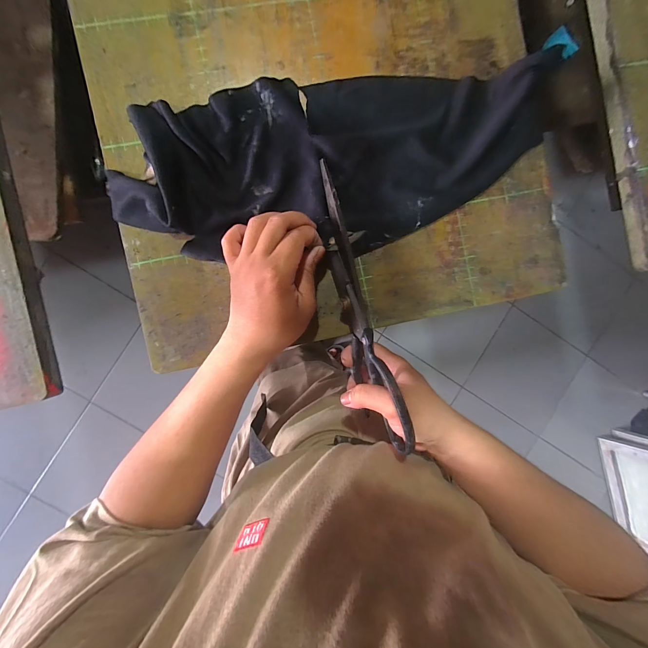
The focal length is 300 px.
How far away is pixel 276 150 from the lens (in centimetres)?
27.3

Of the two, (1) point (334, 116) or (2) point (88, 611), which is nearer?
(2) point (88, 611)

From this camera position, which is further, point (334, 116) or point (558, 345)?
point (558, 345)

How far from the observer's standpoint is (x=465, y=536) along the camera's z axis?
0.203m

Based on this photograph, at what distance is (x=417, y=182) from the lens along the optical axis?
280 mm

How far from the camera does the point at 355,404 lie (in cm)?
25.9

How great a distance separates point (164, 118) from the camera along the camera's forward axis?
0.257 meters

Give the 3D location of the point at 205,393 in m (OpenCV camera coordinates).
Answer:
(-0.091, 0.053, 0.234)

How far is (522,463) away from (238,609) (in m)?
0.234

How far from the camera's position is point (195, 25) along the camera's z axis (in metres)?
0.265

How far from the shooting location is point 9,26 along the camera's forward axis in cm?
67.6

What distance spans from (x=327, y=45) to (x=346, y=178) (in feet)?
0.396

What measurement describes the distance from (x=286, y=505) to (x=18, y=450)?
1531mm

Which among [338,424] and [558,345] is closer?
[338,424]

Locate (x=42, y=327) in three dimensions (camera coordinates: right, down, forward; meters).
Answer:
(-0.248, 0.003, 0.268)

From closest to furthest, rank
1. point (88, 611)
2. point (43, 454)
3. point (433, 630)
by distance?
point (433, 630)
point (88, 611)
point (43, 454)

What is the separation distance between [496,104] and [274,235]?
0.244m

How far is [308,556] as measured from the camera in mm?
171

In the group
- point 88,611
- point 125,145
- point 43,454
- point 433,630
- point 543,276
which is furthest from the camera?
point 43,454

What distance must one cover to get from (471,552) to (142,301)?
12.11 inches

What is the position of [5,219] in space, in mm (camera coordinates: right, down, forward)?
(-268, -88, 256)

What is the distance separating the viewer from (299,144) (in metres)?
0.274

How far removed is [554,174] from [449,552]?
1.569 metres
